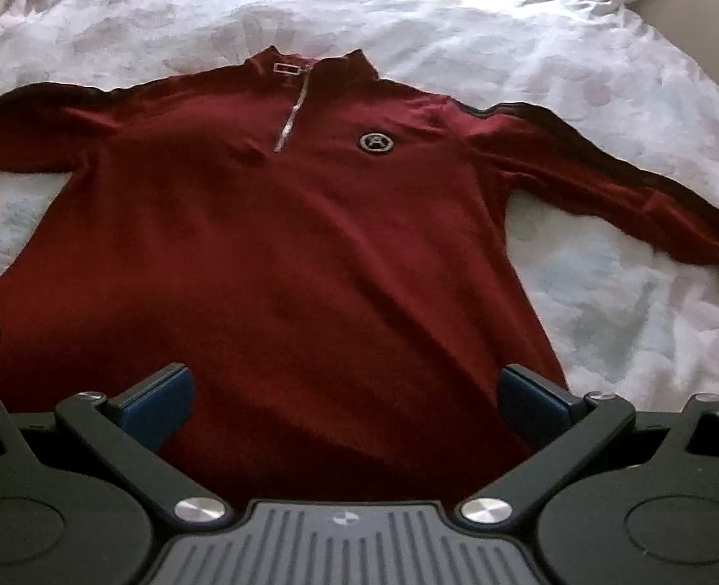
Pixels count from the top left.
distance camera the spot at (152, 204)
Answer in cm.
35.3 centimetres
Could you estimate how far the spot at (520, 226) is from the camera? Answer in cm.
38.1 centimetres
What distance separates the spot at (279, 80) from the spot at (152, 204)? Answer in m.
0.252 metres
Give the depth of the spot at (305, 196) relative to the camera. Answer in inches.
14.7 inches
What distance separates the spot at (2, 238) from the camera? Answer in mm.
343 millimetres
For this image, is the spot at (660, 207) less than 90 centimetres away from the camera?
yes
